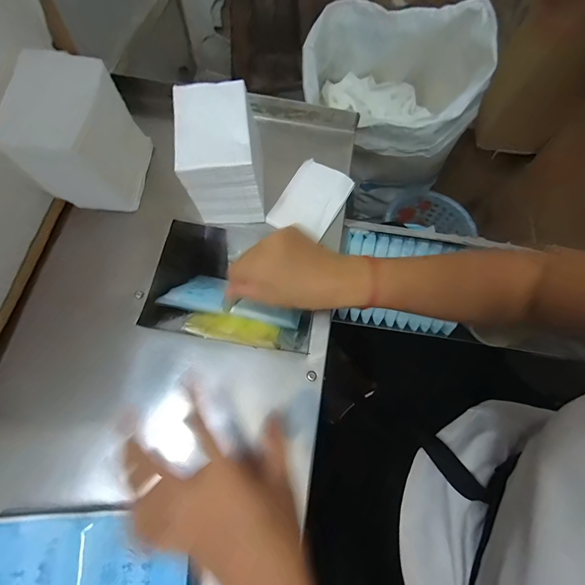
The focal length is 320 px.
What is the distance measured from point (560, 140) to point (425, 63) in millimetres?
603

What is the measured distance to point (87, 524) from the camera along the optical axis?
241 mm

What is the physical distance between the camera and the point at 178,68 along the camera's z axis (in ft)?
4.591

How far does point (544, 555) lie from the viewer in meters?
0.175

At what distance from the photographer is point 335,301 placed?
29.3cm

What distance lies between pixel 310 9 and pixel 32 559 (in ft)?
4.529

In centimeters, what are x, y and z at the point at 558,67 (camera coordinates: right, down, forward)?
(67.2, -56.8, 80.8)

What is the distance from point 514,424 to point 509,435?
0.016 meters

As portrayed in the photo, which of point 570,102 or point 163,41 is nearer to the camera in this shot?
point 570,102

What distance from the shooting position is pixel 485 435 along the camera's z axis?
1.103 feet

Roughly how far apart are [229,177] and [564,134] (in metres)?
1.199

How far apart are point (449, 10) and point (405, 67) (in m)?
0.151

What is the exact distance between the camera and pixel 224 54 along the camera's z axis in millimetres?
1394

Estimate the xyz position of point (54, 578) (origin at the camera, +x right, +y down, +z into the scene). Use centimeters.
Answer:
(-17.5, 21.0, 23.5)

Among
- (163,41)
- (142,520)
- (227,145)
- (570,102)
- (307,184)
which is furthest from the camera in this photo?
(163,41)

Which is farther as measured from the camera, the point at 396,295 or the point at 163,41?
the point at 163,41

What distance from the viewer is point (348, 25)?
71.5 centimetres

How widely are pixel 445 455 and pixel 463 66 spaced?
2.593ft

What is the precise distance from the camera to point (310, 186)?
0.379 metres

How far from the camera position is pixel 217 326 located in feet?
1.135

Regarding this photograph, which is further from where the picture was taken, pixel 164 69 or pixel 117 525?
pixel 164 69

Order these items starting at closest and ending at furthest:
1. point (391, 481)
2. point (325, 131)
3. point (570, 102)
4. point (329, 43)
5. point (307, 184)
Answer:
point (307, 184) → point (325, 131) → point (391, 481) → point (329, 43) → point (570, 102)

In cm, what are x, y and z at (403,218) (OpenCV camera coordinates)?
(35.9, -24.0, 103.4)
